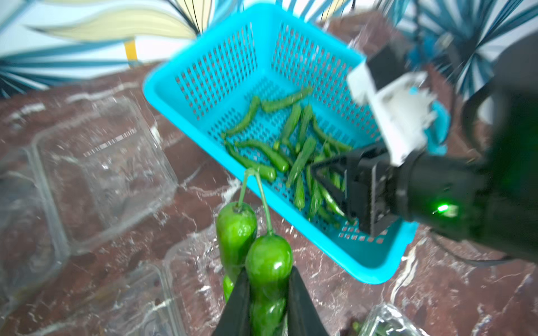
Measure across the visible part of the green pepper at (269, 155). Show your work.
Physical size ~ 9.2 cm
Opposite edges: (243, 141), (289, 166)
Size in pixels = sqrt((289 - 243)**2 + (166 - 141)**2) = 52 px
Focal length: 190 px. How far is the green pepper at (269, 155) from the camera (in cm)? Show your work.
Depth = focal length * physical size / size in pixels = 190 * 9.2 / 52 = 33.6 cm
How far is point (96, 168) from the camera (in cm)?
29.8
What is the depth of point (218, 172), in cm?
31.4
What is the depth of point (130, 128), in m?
0.33
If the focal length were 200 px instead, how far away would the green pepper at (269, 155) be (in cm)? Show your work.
Depth = focal length * physical size / size in pixels = 200 * 9.2 / 52 = 35.4 cm
